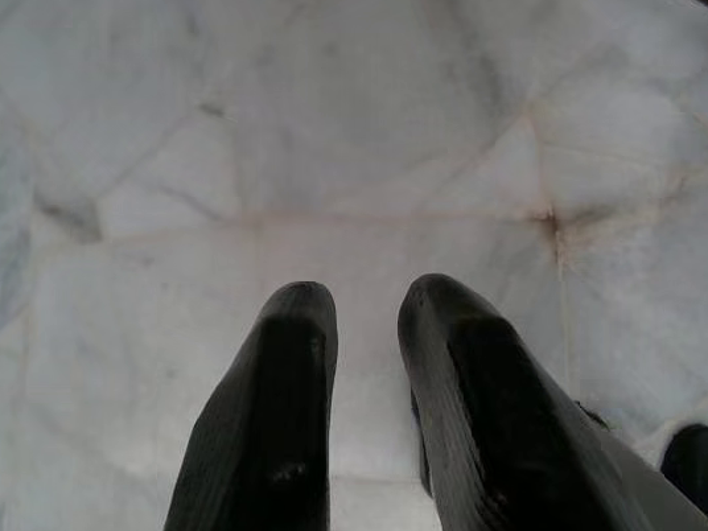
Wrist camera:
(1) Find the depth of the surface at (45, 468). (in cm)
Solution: ~65.8 cm
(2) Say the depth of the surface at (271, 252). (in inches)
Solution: ~26.5 in
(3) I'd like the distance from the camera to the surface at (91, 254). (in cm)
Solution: ~69.3 cm
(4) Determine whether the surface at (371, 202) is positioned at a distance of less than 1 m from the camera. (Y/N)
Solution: Y
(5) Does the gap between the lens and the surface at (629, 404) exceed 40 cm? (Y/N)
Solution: Y
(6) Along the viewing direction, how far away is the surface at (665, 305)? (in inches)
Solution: ~25.0 in
